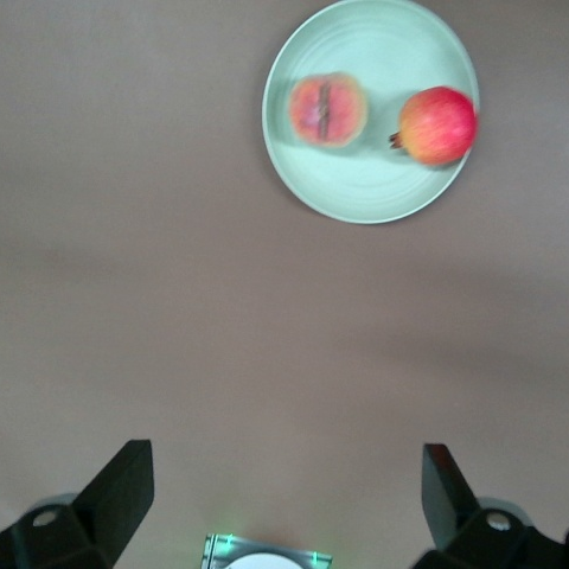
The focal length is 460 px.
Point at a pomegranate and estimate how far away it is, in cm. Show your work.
Pixel: (435, 133)
Edges: (400, 111), (473, 140)
Apparent size = √((473 − 400)² + (140 − 111)²) = 79 px
Actual size ≈ 7.7 cm
Distance from the camera = focal length × actual size ÷ apparent size = 460 × 7.7 ÷ 79 = 44.8 cm
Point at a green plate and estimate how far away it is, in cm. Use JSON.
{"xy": [394, 44], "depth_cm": 48.0}
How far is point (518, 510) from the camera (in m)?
0.668
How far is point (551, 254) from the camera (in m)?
0.549
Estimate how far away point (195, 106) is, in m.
0.506
